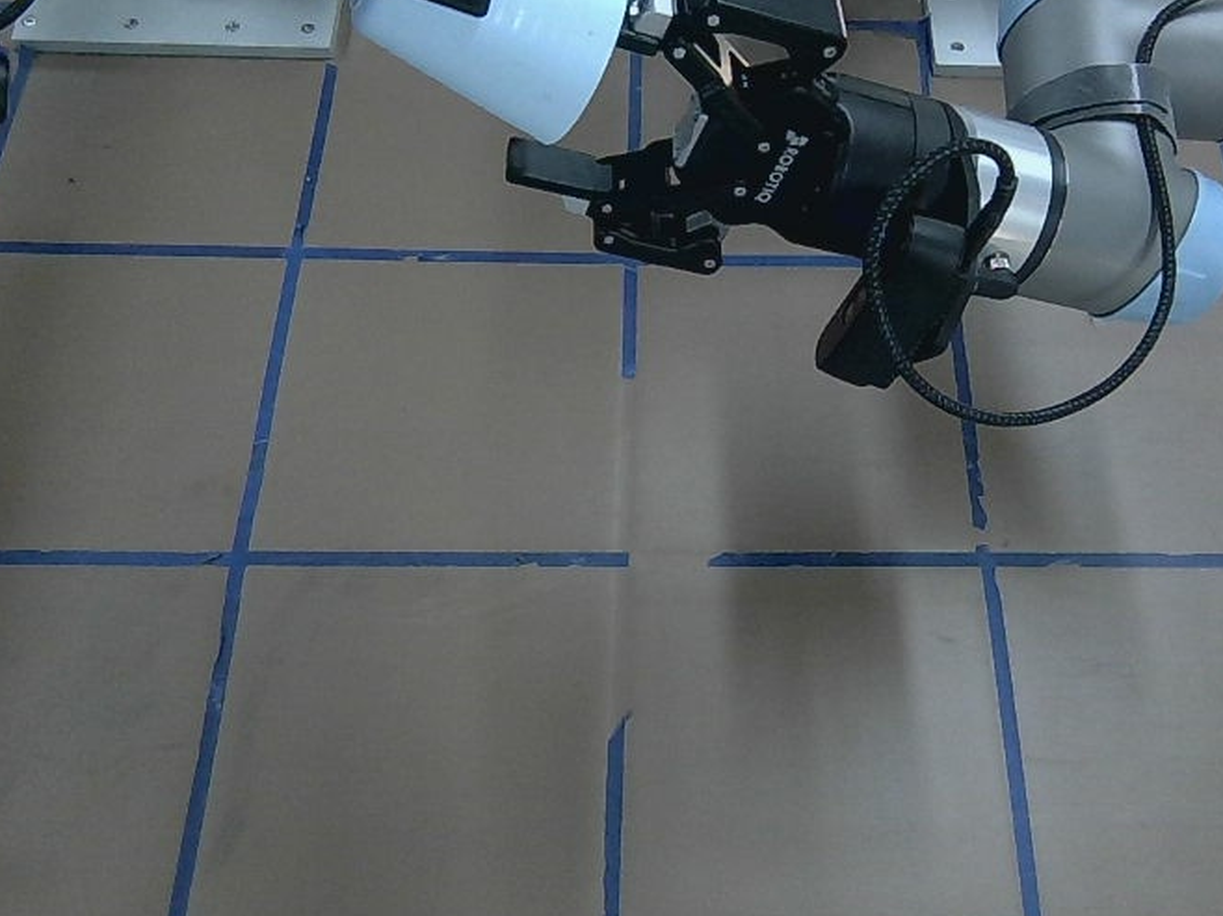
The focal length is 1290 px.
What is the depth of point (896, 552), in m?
0.864
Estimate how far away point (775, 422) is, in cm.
90.8
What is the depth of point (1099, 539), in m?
0.875
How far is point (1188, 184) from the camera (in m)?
0.587
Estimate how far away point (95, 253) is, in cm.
94.8
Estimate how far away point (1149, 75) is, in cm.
60.4
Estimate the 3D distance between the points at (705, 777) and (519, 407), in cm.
28.4
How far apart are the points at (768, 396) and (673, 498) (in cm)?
10.5
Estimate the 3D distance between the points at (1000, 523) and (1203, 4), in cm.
38.3
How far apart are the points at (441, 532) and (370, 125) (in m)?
0.357
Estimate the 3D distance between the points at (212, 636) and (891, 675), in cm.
42.8
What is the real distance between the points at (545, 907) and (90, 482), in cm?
41.5
